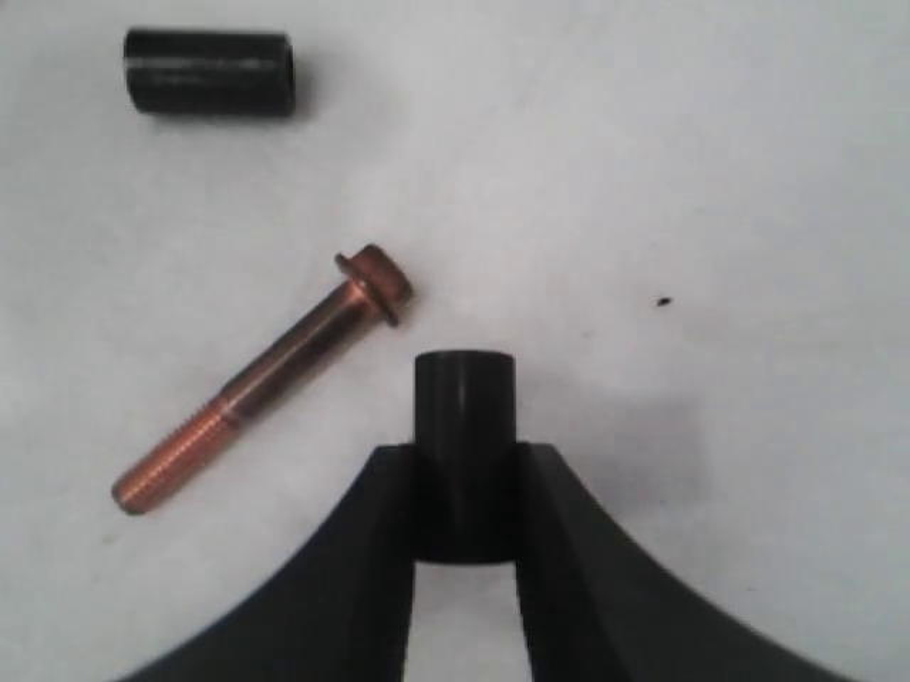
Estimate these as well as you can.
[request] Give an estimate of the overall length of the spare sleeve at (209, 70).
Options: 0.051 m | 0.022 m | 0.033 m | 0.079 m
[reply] 0.033 m
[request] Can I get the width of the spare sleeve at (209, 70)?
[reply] 0.017 m
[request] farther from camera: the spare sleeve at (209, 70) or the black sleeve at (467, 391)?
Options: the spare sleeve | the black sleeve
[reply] the spare sleeve
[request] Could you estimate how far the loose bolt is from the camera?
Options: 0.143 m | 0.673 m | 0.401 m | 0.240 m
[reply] 0.143 m
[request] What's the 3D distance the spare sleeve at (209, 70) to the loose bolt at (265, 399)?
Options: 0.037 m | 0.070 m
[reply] 0.070 m
